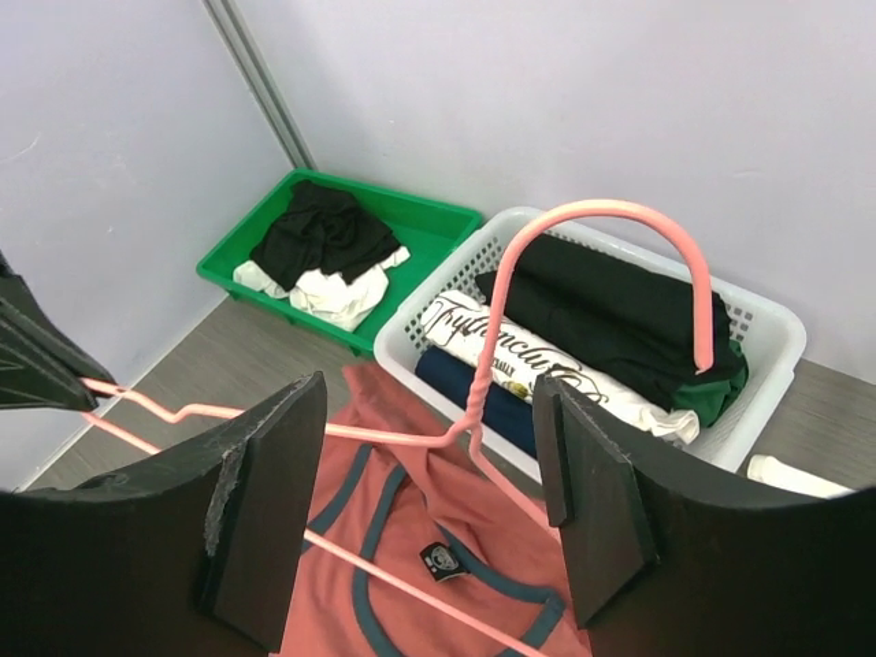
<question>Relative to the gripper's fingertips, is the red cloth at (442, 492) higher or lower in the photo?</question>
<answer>lower</answer>
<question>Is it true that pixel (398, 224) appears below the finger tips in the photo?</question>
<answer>no</answer>
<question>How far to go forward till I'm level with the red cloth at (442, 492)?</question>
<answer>13.1 cm</answer>
